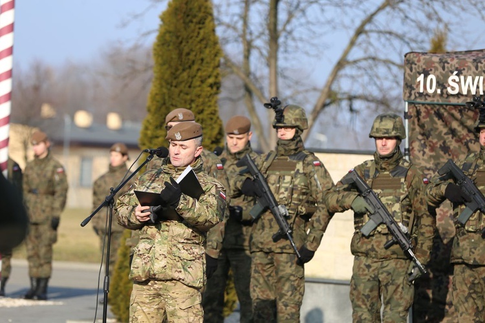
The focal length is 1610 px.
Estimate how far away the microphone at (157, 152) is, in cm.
1246.3
